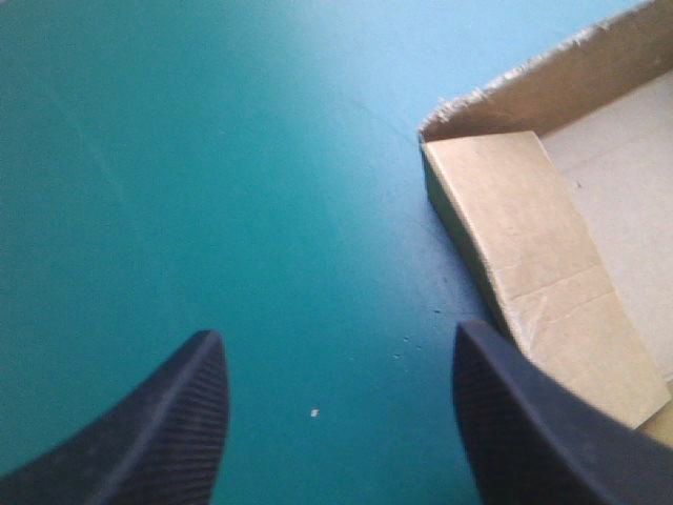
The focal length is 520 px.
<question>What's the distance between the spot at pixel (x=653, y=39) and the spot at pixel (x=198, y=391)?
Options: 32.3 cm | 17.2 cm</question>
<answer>32.3 cm</answer>
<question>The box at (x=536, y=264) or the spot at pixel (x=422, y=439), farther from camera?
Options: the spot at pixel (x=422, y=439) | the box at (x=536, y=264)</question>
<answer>the spot at pixel (x=422, y=439)</answer>
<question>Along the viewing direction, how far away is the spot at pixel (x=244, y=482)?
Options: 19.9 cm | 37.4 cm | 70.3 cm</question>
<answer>37.4 cm</answer>
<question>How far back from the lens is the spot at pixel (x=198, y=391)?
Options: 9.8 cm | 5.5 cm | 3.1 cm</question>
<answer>9.8 cm</answer>
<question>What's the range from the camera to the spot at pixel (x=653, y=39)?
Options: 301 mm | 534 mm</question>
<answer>301 mm</answer>
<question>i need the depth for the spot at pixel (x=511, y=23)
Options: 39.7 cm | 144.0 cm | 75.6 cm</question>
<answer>39.7 cm</answer>
